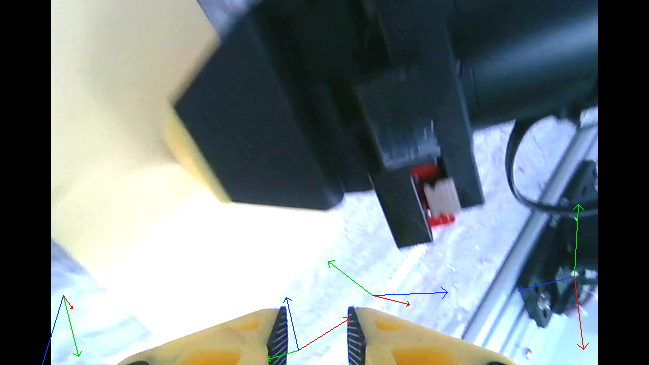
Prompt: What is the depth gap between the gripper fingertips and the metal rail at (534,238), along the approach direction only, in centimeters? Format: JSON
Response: {"answer_cm": 22.1}

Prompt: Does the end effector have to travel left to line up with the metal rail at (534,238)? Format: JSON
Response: {"answer": false}

